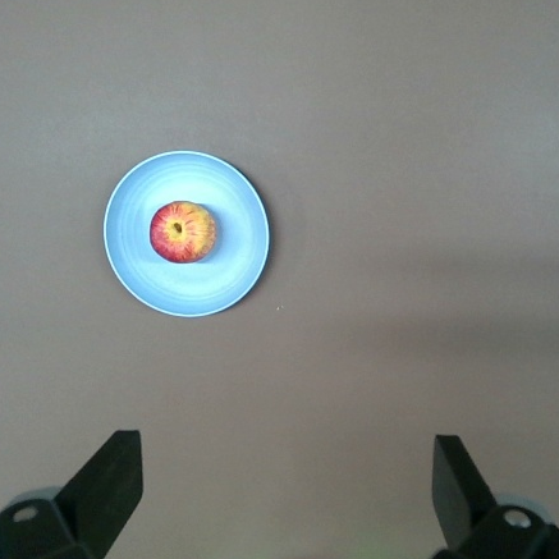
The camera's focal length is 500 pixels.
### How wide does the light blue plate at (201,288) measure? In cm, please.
20.0 cm

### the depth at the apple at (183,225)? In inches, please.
21.8 in

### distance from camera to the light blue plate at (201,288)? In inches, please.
24.4 in

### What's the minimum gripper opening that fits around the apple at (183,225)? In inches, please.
2.8 in

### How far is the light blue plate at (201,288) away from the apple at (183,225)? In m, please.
0.098 m

